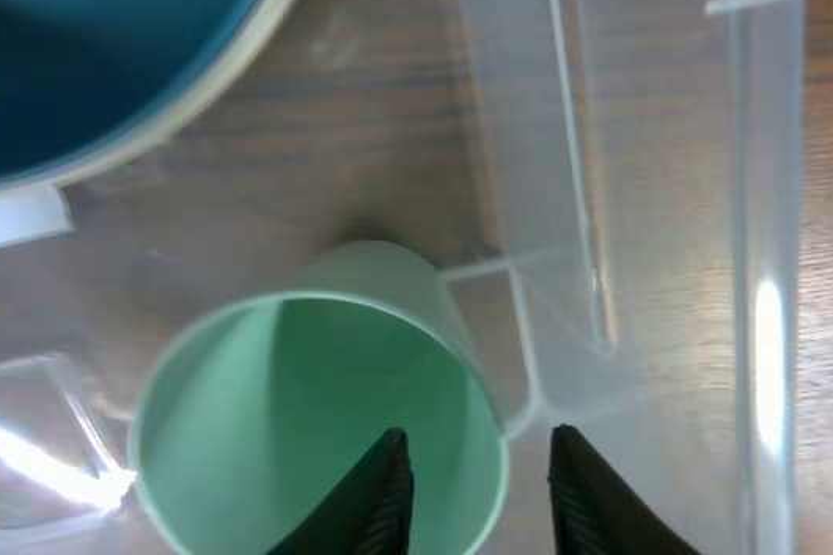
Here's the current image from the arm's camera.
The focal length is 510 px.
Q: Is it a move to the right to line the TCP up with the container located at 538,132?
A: yep
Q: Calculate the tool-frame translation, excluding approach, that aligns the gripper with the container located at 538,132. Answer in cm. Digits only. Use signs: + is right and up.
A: [1.9, 3.7]
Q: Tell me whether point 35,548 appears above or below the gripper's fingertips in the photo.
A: below
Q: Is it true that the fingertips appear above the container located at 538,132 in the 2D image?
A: nope
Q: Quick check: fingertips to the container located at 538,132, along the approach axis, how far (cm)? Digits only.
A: 11.3
